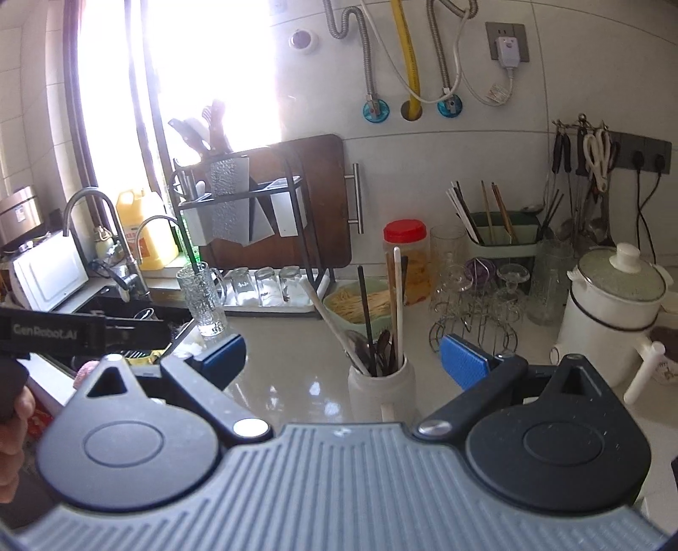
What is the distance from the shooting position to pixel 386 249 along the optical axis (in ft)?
2.126

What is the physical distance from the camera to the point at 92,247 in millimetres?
1099

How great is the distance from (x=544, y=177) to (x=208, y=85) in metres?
0.842

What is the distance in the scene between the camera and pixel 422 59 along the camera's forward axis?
0.511 meters

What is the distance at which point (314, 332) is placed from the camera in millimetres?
625

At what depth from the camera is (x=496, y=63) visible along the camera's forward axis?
486 mm

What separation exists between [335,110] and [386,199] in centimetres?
22.8

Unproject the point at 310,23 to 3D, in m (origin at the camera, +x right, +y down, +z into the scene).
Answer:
(-0.069, -0.511, 0.528)

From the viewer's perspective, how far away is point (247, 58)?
59.6cm

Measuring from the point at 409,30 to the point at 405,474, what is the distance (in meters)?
0.674

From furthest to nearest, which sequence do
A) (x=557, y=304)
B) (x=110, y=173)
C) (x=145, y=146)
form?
1. (x=110, y=173)
2. (x=145, y=146)
3. (x=557, y=304)

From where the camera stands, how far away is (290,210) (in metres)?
0.571

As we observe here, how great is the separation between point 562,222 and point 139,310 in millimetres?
1241

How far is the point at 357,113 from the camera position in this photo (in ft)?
1.993

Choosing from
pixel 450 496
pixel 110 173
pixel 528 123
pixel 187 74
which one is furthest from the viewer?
pixel 110 173

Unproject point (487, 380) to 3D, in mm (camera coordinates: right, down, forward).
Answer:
(38, 32, 72)

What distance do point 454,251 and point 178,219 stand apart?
22.99 inches

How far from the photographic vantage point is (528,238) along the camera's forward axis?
565 millimetres

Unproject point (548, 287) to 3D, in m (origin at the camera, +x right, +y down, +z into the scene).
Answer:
(0.358, 0.047, 0.453)

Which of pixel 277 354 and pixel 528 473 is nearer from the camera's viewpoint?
pixel 528 473

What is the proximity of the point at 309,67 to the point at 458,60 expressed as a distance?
1.028 feet

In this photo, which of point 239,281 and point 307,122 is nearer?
point 307,122

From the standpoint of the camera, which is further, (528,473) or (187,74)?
(187,74)
